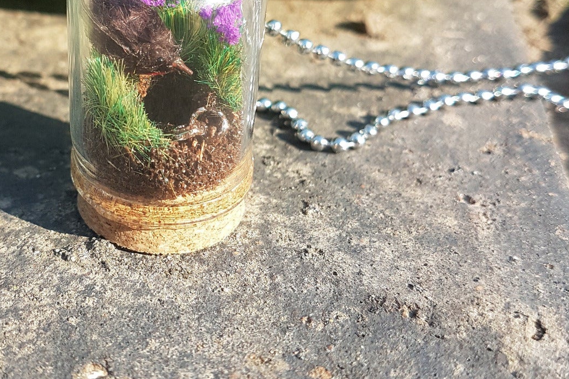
Prompt: What would a ruler say the cork base is, lengthwise? Answer in centimeters.
Response: 1.9 centimetres

Prompt: I want to know how far the cork base is from the camera. Answer in centimeters.
Response: 16.1 centimetres

